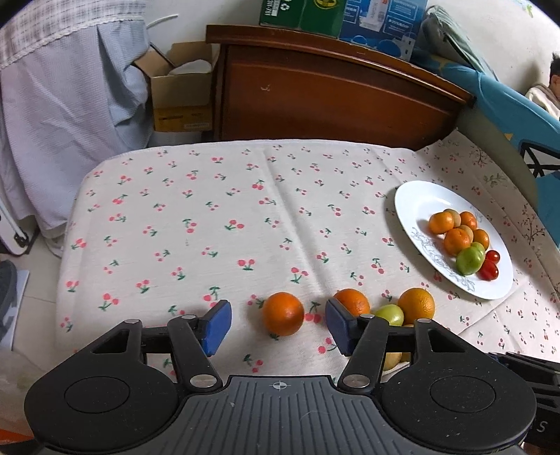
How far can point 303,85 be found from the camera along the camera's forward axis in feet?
1.14

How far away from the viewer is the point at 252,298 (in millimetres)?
194

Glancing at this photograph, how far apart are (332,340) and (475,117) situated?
0.50 metres

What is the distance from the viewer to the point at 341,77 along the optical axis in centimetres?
33.9

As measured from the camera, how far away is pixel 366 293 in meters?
0.21

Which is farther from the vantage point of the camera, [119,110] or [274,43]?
[119,110]

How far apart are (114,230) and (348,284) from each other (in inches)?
8.53

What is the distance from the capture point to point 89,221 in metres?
0.21

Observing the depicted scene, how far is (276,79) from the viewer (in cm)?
33.5

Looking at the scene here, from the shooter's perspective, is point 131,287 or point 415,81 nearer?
point 131,287

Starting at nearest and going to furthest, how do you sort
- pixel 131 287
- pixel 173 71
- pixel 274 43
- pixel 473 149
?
pixel 131 287, pixel 274 43, pixel 473 149, pixel 173 71

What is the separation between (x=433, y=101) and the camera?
1.217ft

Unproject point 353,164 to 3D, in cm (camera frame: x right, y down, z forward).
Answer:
(10.4, -11.1, 35.4)

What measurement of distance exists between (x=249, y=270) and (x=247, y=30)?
31.0cm

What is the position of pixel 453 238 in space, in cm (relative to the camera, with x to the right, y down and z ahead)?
(19.5, -0.4, 24.9)

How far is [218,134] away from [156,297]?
12.26 inches

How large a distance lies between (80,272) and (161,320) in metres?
0.09

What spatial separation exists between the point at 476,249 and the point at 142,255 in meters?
0.33

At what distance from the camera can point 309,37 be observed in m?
0.28

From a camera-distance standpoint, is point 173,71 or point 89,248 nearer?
point 89,248

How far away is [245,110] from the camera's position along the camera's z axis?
369 millimetres

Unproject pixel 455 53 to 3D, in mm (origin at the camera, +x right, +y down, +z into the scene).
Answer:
(383, -412, 361)

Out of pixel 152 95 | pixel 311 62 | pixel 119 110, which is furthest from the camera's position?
pixel 152 95
